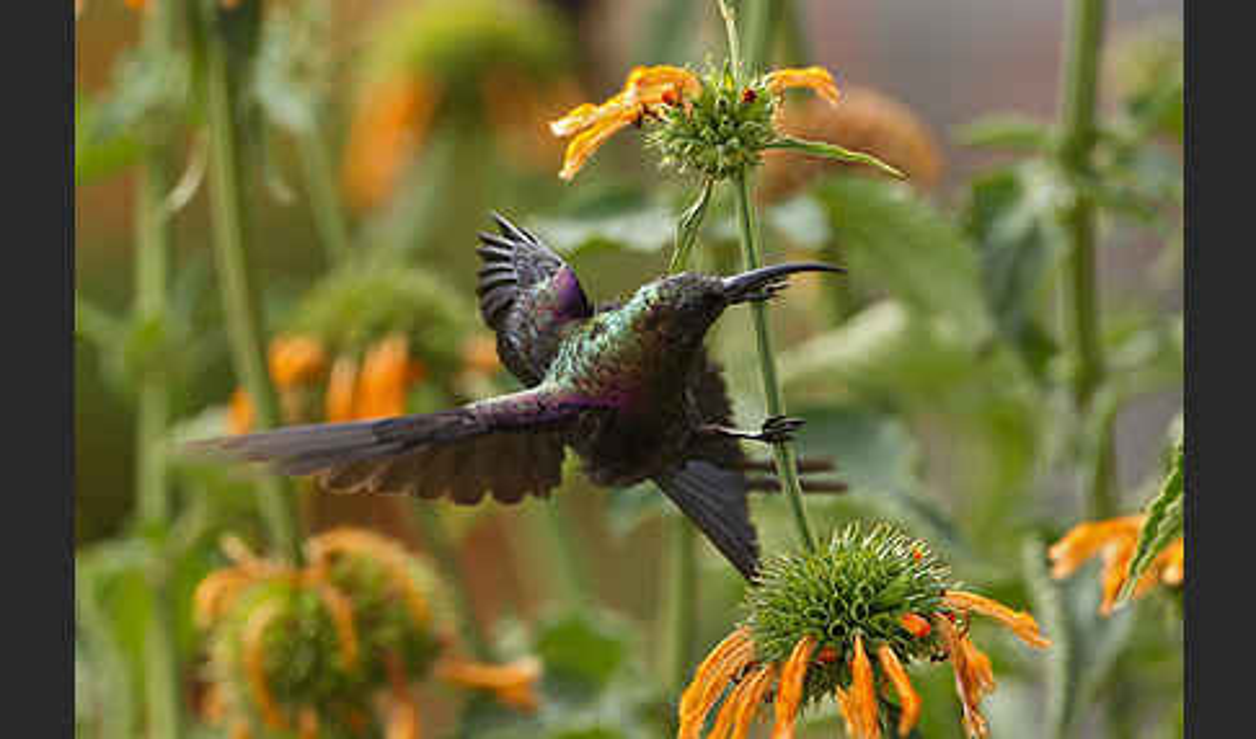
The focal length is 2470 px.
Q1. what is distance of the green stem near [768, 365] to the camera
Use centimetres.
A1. 35.9 centimetres

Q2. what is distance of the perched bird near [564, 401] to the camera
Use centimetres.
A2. 37.5 centimetres

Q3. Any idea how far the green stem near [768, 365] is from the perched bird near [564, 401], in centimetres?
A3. 3.4 centimetres

